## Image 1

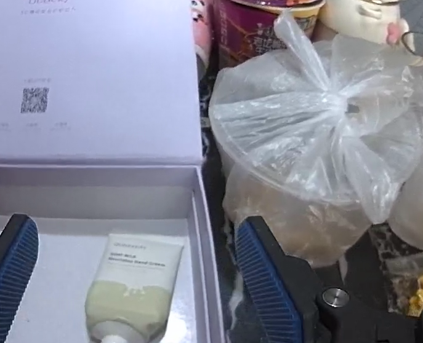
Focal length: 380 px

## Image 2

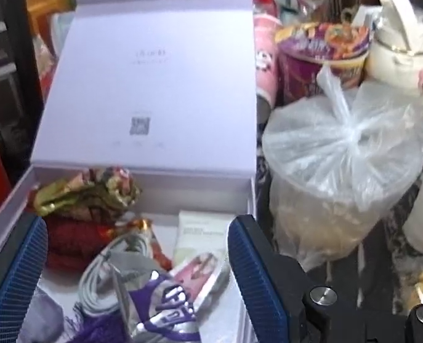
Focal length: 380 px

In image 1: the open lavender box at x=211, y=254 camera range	20.1 centimeters
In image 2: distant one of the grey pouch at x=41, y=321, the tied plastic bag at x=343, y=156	the tied plastic bag
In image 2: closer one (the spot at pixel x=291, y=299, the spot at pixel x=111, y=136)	the spot at pixel x=291, y=299
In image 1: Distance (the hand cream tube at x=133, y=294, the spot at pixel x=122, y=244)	4.7 centimeters
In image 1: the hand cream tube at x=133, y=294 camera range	21.4 centimeters
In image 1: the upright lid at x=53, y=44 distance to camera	24.6 centimeters
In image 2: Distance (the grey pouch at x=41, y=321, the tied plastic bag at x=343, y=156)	27.0 centimeters
